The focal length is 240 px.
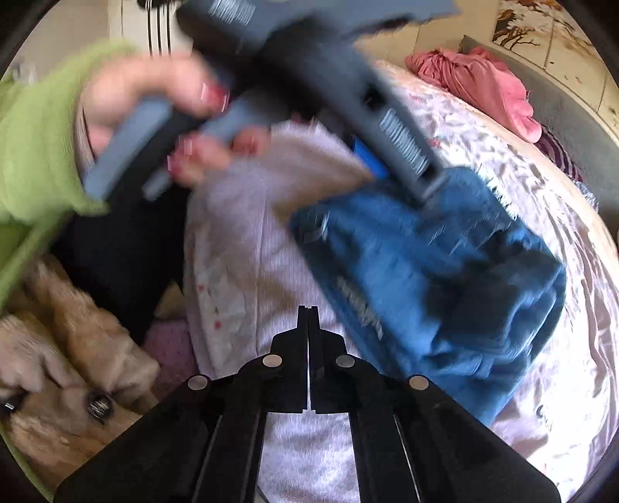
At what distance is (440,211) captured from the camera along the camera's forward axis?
0.138 meters

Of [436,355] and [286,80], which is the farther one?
[436,355]

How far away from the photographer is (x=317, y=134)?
0.258 meters

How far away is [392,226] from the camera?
0.426 ft

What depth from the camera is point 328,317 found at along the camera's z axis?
0.457 feet

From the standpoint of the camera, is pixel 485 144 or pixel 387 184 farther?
pixel 485 144

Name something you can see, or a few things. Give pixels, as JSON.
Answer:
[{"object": "green sleeve", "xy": [35, 139]}]

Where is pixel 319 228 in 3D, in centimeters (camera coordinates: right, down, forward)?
(0.7, -1.6, 14.5)

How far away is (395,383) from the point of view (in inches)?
2.70

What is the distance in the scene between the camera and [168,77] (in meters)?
0.064

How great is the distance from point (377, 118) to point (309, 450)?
0.159m

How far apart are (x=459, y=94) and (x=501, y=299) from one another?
1.498 m

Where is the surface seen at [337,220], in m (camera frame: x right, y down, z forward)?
(0.017, -0.020, 0.136)

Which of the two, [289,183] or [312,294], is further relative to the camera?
[289,183]

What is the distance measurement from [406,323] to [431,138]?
1.061 ft

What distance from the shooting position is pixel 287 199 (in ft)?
0.640

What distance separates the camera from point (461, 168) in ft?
0.559

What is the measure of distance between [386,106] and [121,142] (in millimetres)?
120
